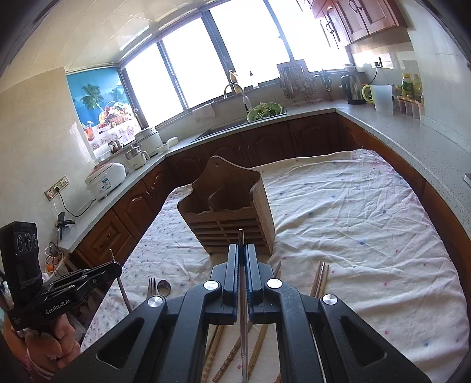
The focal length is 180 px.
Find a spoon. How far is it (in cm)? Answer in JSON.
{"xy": [164, 287], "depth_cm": 32.2}
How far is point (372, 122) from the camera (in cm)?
57.0
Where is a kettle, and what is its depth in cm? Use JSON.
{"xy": [352, 87], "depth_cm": 87.7}
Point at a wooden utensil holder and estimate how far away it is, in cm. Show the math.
Pixel: (228, 200)
Edge pixels: (177, 205), (269, 206)
Apparent size = √((269 − 177)² + (206 − 205)²) = 92 px
Real size ≈ 16.6 cm
Distance from the camera = focal length × real size ÷ apparent size = 180 × 16.6 ÷ 92 = 32.5 cm
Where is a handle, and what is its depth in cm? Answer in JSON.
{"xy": [367, 99], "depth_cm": 67.2}
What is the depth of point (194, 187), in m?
0.355
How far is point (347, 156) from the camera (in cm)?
48.5
